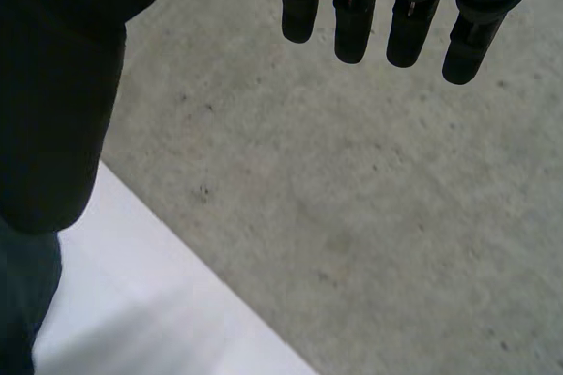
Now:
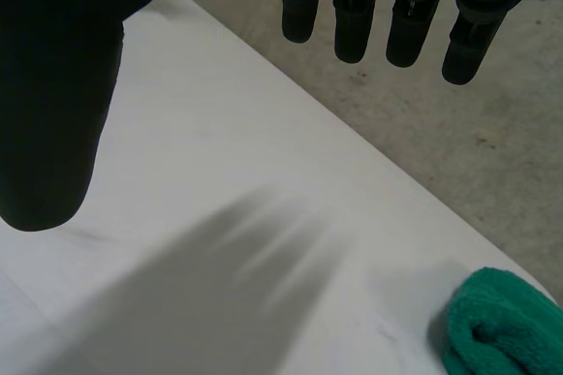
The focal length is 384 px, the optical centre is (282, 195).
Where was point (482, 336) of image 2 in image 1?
out of view
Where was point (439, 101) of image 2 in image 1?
[283, 230]
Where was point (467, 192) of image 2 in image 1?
[309, 330]
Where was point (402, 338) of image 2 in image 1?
out of view
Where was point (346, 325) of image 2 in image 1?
out of view
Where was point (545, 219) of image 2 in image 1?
[383, 363]
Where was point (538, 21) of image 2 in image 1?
[374, 167]
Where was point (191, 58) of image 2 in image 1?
out of view
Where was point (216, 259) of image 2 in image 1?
out of view
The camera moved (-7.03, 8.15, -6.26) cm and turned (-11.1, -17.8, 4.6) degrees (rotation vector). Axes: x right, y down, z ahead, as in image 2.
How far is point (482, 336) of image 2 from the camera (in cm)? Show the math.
In image 1: out of view, so can't triangulate
Depth by eye ≈ 25.4 cm
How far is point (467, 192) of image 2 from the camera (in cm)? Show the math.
In image 1: (309, 330)
Lens distortion: small
Corrected for the turn = (309, 330) rotated by (11.1, 17.8, -4.6) degrees = (440, 250)
Shift in y = 250 − 192 = 58 px
Pixels from centre = 250 − 195 = 55 px
Depth = (focal length × move down − pixels from centre × move ahead) / shift = (384 × 8.15 − 55 × (-6.26)) / 58 = (3129.6 − (-344.3)) / 58 = 3473.9 / 58 = 59.9 cm
